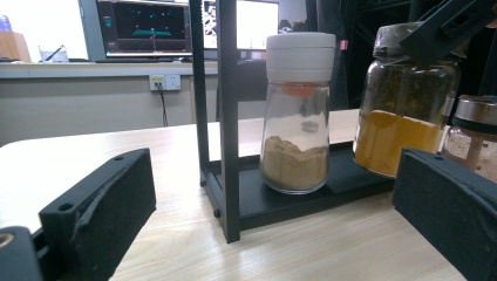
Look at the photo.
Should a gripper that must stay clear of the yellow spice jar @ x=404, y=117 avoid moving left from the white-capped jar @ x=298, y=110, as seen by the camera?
no
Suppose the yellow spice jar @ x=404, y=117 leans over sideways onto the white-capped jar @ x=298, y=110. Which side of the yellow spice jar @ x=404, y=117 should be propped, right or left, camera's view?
left
